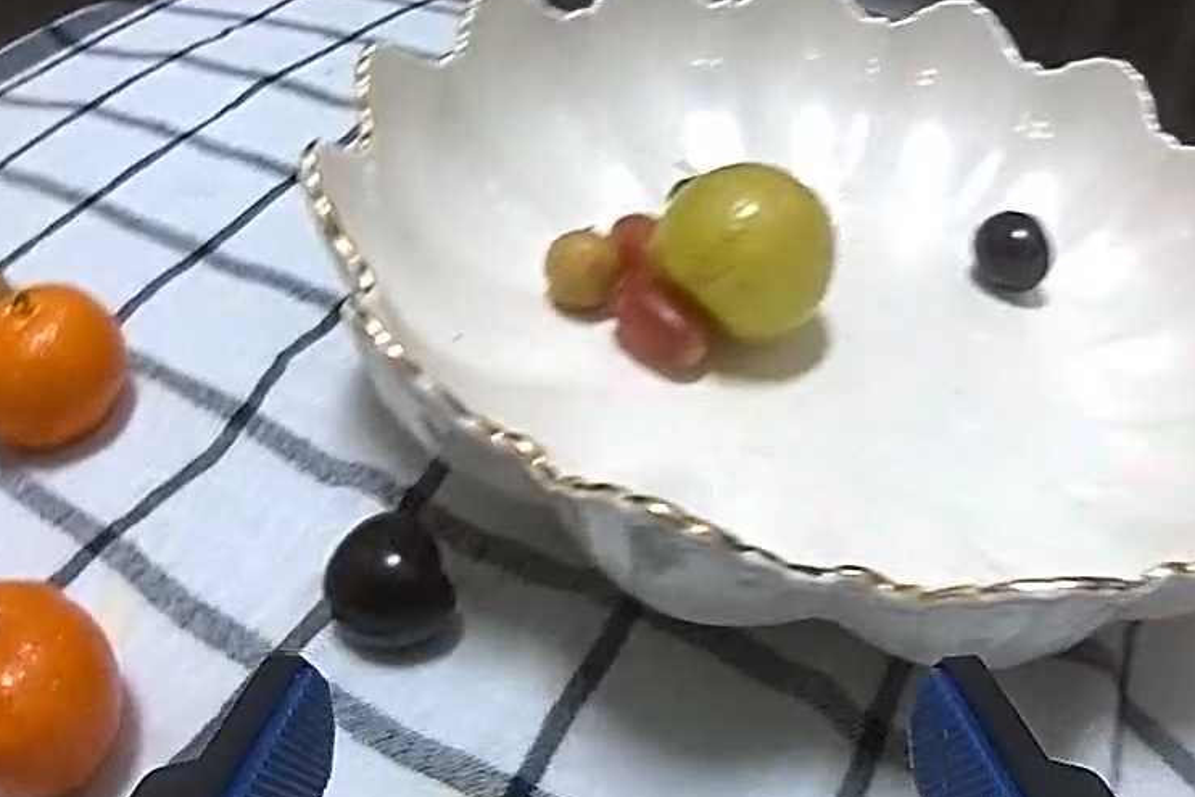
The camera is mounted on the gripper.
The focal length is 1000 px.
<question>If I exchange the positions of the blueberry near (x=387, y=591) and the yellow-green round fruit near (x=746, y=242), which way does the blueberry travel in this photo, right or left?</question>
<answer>right</answer>
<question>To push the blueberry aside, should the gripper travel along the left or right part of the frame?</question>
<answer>left</answer>
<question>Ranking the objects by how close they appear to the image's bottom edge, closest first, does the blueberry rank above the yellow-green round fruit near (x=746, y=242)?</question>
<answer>yes</answer>
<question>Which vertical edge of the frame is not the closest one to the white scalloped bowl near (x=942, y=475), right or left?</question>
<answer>left</answer>
